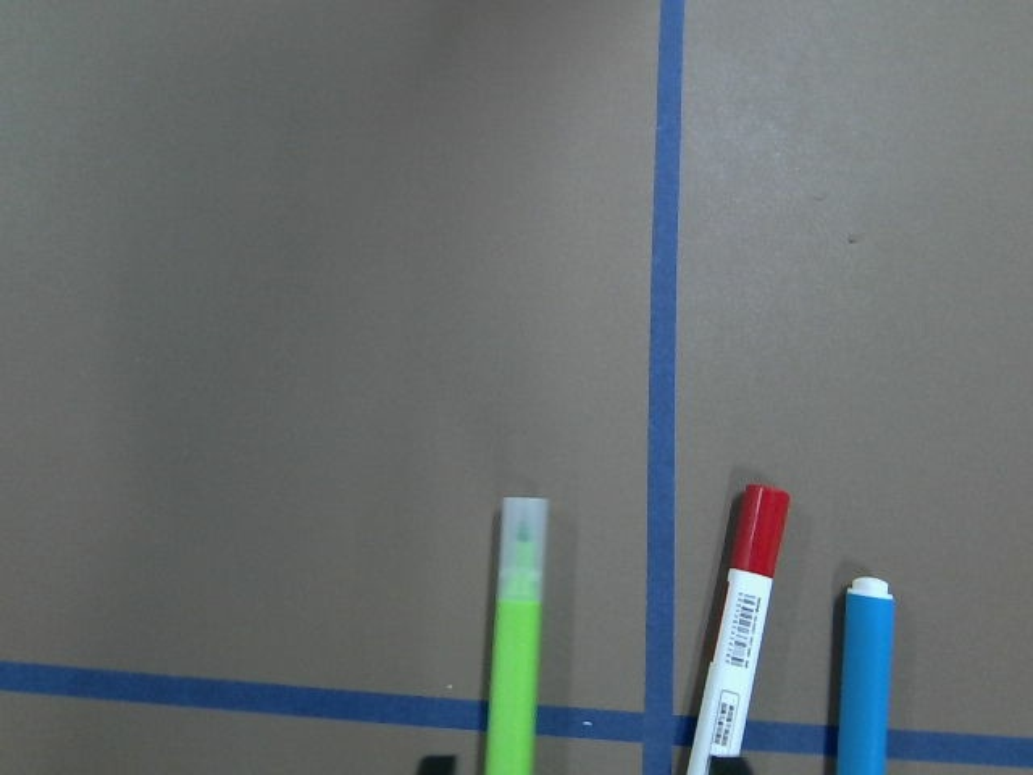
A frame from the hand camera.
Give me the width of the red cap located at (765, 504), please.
1.6 cm
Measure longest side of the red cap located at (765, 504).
3.1 cm
